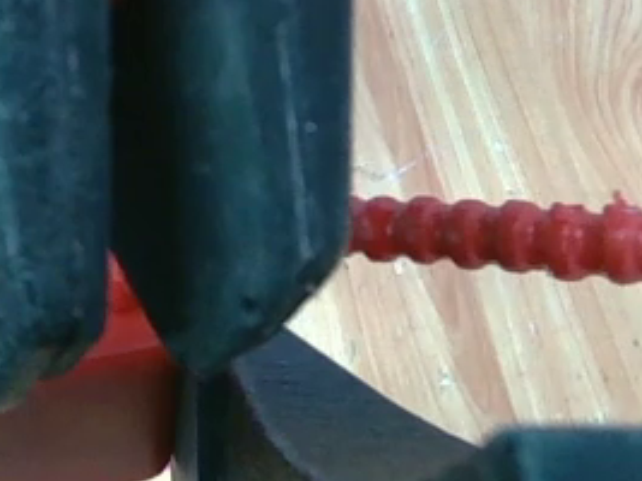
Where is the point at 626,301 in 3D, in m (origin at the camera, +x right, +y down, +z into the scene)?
(0.094, 0.018, 0.363)

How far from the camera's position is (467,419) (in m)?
0.351

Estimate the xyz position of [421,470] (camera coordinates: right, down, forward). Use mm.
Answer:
(6, 15, 74)

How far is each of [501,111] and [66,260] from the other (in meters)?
0.351

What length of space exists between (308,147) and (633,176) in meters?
0.342

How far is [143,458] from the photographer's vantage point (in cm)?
12.0

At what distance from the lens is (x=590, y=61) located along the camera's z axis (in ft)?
1.284

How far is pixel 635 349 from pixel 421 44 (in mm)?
127

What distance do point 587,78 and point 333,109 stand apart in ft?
1.160

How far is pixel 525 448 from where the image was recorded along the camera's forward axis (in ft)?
0.123

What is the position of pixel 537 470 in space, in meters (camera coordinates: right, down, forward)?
(0.007, 0.007, 0.037)

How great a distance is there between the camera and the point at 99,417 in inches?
4.51

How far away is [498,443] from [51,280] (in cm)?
2.0

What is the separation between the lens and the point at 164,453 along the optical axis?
0.399 ft

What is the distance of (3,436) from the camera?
0.112 m

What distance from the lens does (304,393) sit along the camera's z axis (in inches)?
3.58

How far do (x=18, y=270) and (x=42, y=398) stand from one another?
6.8cm

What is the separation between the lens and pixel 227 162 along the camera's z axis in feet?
0.166
